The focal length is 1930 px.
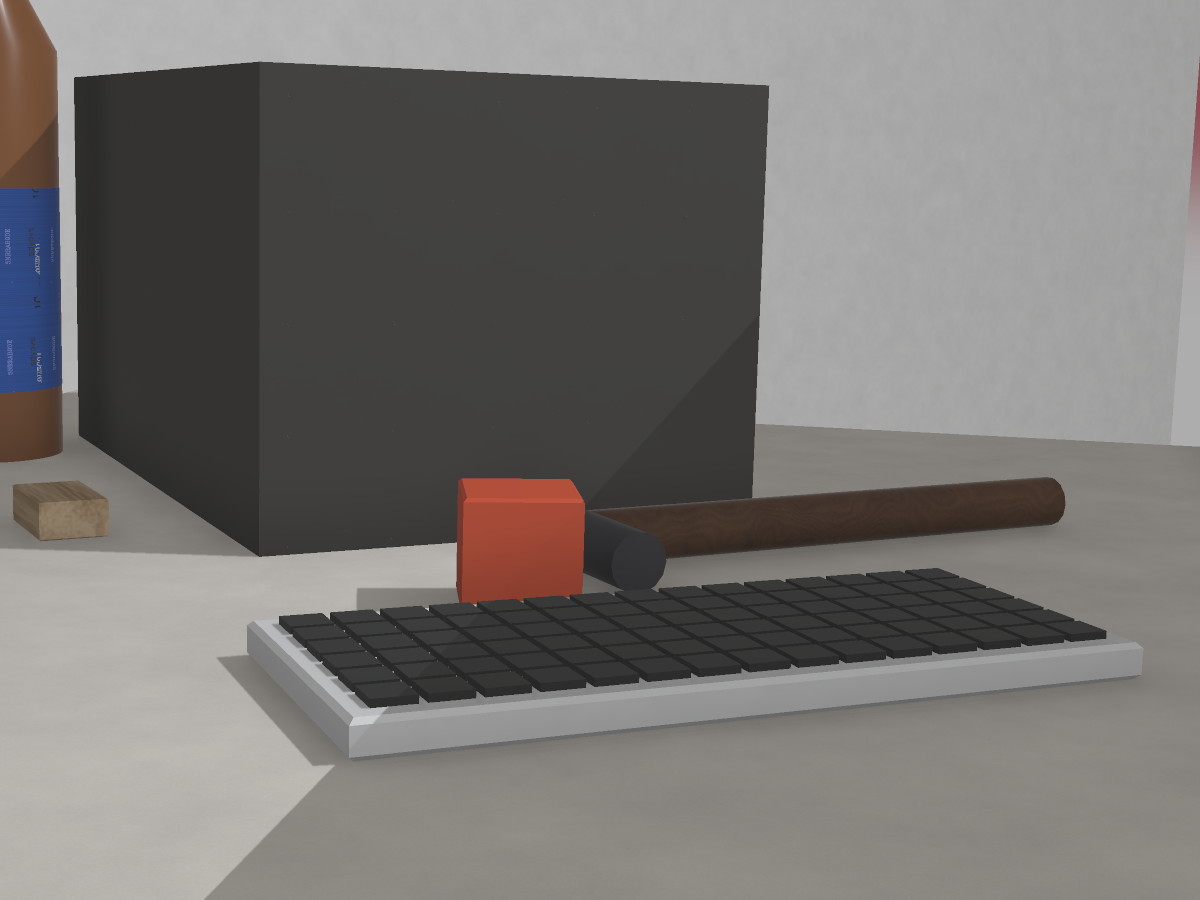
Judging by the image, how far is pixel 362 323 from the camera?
879mm

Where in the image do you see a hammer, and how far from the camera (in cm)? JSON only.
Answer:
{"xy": [804, 523], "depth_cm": 91.2}

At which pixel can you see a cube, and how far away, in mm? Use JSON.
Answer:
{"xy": [519, 539], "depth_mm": 770}

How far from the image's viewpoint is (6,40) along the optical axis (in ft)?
3.51

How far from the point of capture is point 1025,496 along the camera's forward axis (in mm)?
977

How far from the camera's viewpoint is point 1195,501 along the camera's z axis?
3.565 ft

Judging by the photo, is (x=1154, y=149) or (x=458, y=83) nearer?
(x=458, y=83)

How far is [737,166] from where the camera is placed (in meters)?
0.96

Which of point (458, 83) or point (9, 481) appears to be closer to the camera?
point (458, 83)

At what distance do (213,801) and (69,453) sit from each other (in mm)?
629

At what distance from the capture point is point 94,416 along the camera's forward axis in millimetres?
1165

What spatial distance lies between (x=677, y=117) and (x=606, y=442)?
6.36 inches

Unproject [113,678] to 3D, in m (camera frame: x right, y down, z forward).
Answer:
(-0.170, 0.080, 0.673)

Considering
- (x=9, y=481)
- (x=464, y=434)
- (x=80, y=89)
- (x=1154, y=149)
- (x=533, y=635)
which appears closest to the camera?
(x=533, y=635)

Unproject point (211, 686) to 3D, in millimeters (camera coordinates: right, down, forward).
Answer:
(-134, 82, 667)

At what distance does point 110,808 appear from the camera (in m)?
0.54

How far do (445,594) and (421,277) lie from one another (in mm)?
161

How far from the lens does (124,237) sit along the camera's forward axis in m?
1.08

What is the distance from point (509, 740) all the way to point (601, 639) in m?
0.08
